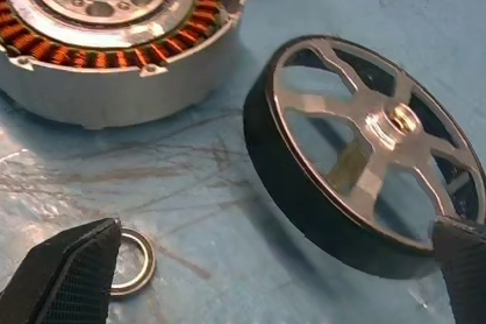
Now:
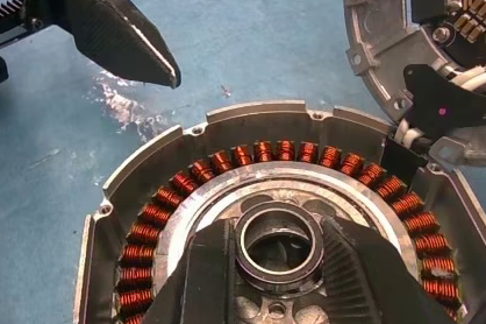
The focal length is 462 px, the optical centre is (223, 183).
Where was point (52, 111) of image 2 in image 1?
out of view
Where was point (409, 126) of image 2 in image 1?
out of view
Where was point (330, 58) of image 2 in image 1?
out of view
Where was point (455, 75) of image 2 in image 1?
out of view
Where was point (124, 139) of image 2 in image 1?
out of view
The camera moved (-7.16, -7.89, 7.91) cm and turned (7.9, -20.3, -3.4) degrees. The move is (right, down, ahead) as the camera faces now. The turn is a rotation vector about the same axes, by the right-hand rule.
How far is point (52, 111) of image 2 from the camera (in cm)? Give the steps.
Match in image 1: out of view, so can't triangulate
Estimated depth ≈ 19.4 cm
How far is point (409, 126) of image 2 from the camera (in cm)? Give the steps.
Match in image 1: out of view, so can't triangulate
Estimated depth ≈ 12.2 cm
